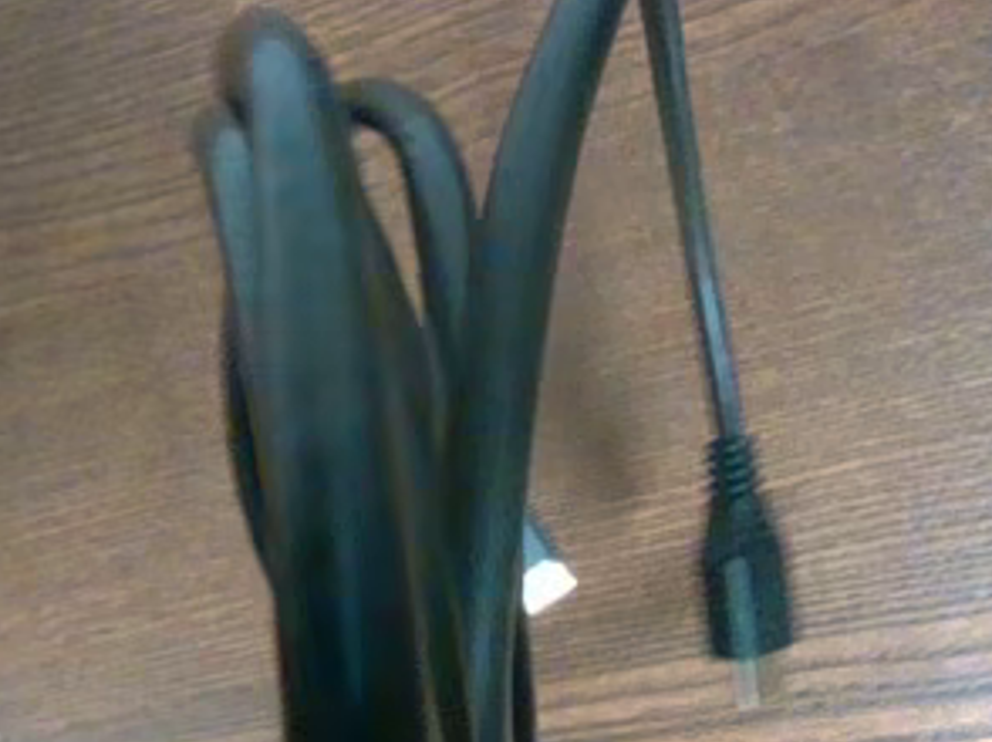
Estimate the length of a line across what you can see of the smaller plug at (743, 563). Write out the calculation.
True size: about 6.6 cm
Edge pixels: (729, 435), (759, 703)
Apparent size = sqrt((759 - 729)^2 + (703 - 435)^2) = 270 px
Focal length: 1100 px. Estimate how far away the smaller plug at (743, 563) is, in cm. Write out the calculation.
Distance = focal length * true size / apparent size = 1100 * 6.6 / 270 = 26.9 cm
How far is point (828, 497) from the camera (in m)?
0.261
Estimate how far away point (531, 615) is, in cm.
27.7
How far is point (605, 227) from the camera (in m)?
0.270
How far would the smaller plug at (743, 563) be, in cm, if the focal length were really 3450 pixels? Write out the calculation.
Distance = focal length * true size / apparent size = 3450 * 6.6 / 270 = 84.3 cm
